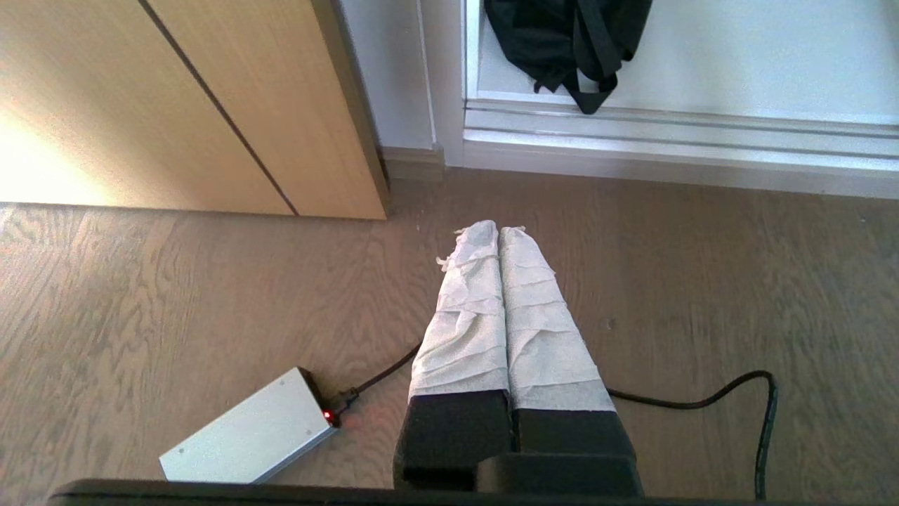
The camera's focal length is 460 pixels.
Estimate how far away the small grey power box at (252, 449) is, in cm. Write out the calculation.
True size ≈ 10.7 cm
Edges: (227, 412), (270, 476)
Apparent size = sqrt((270 - 227)^2 + (476 - 412)^2) = 77 px
Depth = focal length * true size / apparent size = 460 * 10.7 / 77 = 63.9 cm
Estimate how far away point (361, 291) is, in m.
0.742
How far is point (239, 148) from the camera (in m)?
0.603
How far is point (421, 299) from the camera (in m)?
0.735
